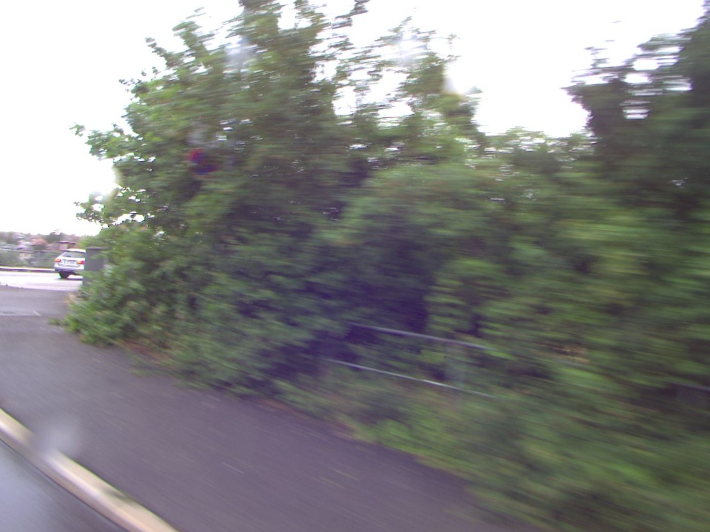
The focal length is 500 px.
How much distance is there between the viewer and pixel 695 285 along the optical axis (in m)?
4.23

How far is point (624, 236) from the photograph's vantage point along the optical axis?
3917 millimetres

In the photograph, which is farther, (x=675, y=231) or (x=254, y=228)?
(x=254, y=228)

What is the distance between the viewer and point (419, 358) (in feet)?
18.2

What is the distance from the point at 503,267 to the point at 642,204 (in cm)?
129

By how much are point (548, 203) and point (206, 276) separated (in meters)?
4.14

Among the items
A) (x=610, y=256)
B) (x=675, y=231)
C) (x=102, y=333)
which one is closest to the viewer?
(x=610, y=256)

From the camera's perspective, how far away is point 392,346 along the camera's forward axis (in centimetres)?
548

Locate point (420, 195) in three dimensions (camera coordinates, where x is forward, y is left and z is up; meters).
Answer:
(5.38, -0.69, 0.72)

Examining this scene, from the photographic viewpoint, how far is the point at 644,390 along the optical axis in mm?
4076

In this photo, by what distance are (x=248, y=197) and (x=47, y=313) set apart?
4938 millimetres

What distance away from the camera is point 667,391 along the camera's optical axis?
4558 mm

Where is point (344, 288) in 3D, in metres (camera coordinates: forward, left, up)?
(5.71, 0.13, -0.25)

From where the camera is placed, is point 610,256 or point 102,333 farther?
point 102,333

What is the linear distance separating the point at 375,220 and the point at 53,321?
217 inches

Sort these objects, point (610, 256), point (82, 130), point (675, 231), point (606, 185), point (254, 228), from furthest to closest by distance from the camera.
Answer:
point (82, 130) > point (254, 228) > point (606, 185) > point (675, 231) > point (610, 256)

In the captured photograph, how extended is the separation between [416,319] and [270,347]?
6.77 feet

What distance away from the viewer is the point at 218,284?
6.44m

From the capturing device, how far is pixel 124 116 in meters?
6.55

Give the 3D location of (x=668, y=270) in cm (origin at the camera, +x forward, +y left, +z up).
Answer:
(424, -260, -3)

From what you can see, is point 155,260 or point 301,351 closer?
point 301,351

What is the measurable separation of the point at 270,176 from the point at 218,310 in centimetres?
174

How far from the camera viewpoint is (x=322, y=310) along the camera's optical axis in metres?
5.60
